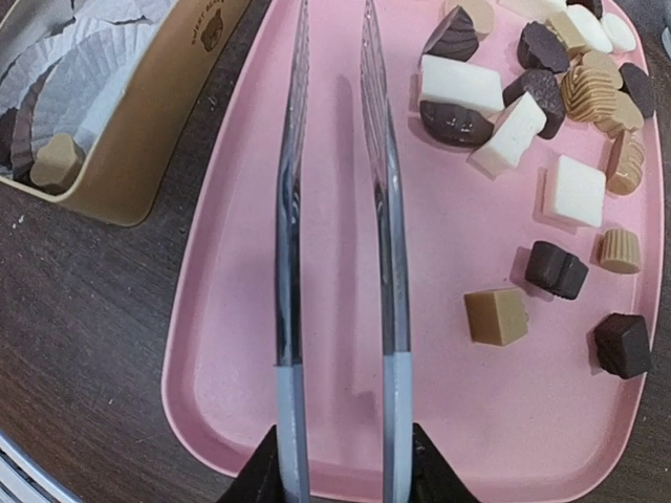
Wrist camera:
Query: Checking: how far is the surface at (x=481, y=78) from my camera right now?
(1) 0.06m (2) 0.13m (3) 0.27m
Result: (2)
Query: Find the depth of the pink rectangular tray at pixel (x=242, y=347).
(1) 0.03m (2) 0.02m (3) 0.07m (4) 0.13m
Result: (4)
Query: Please tell me the depth of the surface at (x=584, y=96) as seen from the camera.
(1) 0.13m (2) 0.25m (3) 0.07m (4) 0.03m
Result: (1)
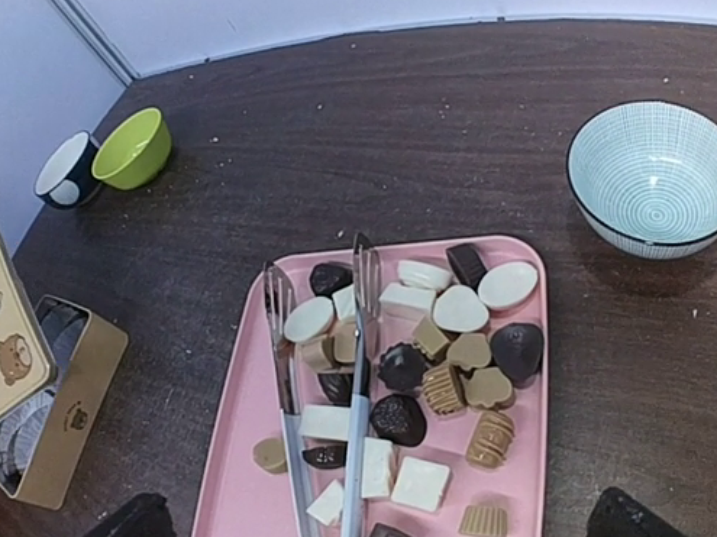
Query: Checking: how far is the surface at (x=368, y=527) from my camera right now?
(1) 0.16m (2) 0.26m
Result: (2)
Query: Find the depth of the pink tray at pixel (x=229, y=508).
(1) 0.30m (2) 1.31m (3) 0.63m
Result: (1)
Query: Please tell me the depth of the surface at (x=416, y=155) as seen from the camera.
(1) 0.80m (2) 0.40m (3) 1.57m
Result: (2)
